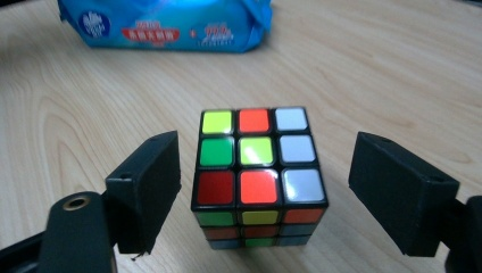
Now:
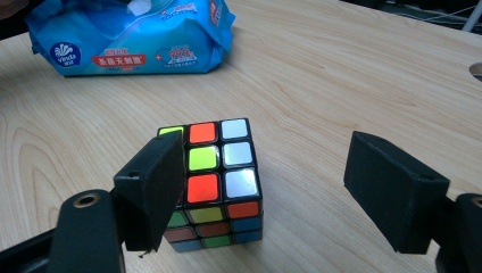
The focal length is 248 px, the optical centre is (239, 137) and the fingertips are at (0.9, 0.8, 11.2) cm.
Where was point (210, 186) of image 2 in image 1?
[267, 186]
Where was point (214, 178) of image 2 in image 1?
[271, 176]
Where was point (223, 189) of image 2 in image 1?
[282, 190]
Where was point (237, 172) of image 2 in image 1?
[297, 171]
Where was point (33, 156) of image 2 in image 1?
[58, 128]
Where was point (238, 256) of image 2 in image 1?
[278, 259]
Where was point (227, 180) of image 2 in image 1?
[287, 180]
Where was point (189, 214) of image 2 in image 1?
[240, 215]
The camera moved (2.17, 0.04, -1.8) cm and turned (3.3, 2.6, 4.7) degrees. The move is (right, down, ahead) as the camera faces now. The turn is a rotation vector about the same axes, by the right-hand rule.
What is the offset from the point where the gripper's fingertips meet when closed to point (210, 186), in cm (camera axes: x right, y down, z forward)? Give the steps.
Match in image 1: (267, 186)
Lens distortion: small
Without the rotation = (267, 186) rotated by (-3.3, -2.6, -4.7) degrees = (260, 199)
Disparity in x = 260 - 210 = 50 px
Pixels from centre = 260 - 239 = 21 px
Depth = (focal length * move right - pixels from centre * move ahead) / disparity = (248 * 2.17 - 21 * (-1.8)) / 50 = (538.16 - (-37.8)) / 50 = 575.96 / 50 = 11.5 cm
Right of the camera = (x - centre x) * depth / focal length = (210 - 239) * 11.5 / 248 = -1.3 cm
Down from the camera = (y - centre y) * depth / focal length = (186 - 137) * 11.5 / 248 = 2.3 cm
From the fingertips = (right, down, depth) - fingertips = (-1.3, 2.3, 11.5) - (0.9, 0.8, 11.2) = (-2.2, 1.5, 0.3) cm
Is that point where the fingertips would close? maybe
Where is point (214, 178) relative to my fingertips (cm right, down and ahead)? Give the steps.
Match in image 1: (271, 176)
Lens distortion: small
Without the rotation = (271, 176) rotated by (-3.3, -2.6, -4.7) degrees = (264, 188)
Disparity in x = 264 - 214 = 50 px
Pixels from centre = 264 - 239 = 25 px
Depth = (focal length * move right - pixels from centre * move ahead) / disparity = (248 * 2.17 - 25 * (-1.8)) / 50 = (538.16 - (-45)) / 50 = 583.16 / 50 = 11.7 cm
Right of the camera = (x - centre x) * depth / focal length = (214 - 239) * 11.7 / 248 = -1.2 cm
Down from the camera = (y - centre y) * depth / focal length = (178 - 137) * 11.7 / 248 = 1.9 cm
From the fingertips = (right, down, depth) - fingertips = (-1.2, 1.9, 11.7) - (0.9, 0.8, 11.2) = (-2.1, 1.1, 0.5) cm
Is that point where the fingertips would close? maybe
